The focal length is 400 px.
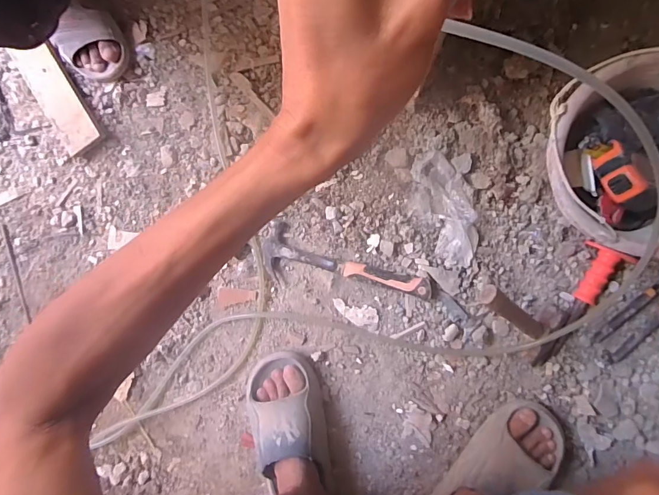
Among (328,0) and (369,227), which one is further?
(369,227)

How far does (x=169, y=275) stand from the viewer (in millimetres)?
234

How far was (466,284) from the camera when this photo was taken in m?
0.662

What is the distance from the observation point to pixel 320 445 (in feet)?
2.256

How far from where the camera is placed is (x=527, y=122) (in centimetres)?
64.5

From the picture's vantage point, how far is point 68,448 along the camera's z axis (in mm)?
258

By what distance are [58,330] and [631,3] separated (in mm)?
870

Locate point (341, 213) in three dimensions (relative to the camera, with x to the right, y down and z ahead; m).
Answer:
(0.021, -0.060, 0.685)

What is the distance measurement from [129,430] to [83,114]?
0.586m

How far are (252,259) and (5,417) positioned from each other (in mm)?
469

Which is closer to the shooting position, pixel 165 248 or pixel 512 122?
pixel 165 248

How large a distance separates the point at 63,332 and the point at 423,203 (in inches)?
21.21

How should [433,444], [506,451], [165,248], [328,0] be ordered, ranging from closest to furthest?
1. [328,0]
2. [165,248]
3. [506,451]
4. [433,444]

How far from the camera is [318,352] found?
0.703m

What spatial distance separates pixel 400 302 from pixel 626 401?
0.409 m

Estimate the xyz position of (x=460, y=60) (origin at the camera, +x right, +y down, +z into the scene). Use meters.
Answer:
(0.207, -0.296, 0.620)

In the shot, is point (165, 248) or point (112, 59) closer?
point (165, 248)

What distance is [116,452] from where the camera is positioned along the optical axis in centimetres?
74.4

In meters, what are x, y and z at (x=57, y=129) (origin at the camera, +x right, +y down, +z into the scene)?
(-0.506, -0.220, 0.754)

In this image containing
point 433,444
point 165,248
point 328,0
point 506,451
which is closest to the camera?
point 328,0

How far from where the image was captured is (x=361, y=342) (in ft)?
2.299

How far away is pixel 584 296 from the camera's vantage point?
2.091ft

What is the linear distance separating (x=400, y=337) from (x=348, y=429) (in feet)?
0.614
